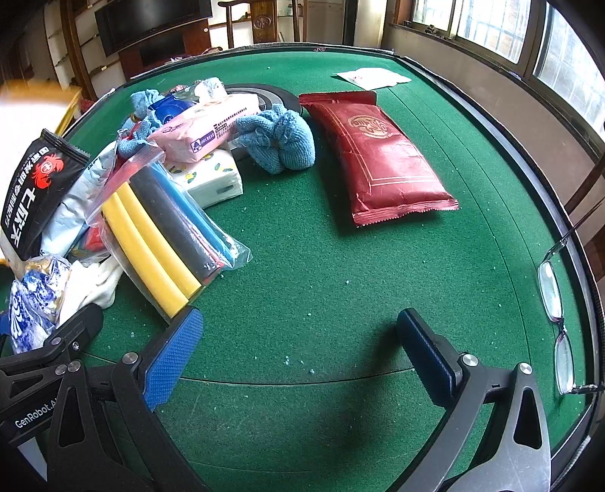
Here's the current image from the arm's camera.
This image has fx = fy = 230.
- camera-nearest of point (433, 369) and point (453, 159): Point (433, 369).
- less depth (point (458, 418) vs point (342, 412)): Point (458, 418).
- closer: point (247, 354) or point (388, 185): Point (247, 354).
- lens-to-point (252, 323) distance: 110 mm.
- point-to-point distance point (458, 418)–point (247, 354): 93 mm.
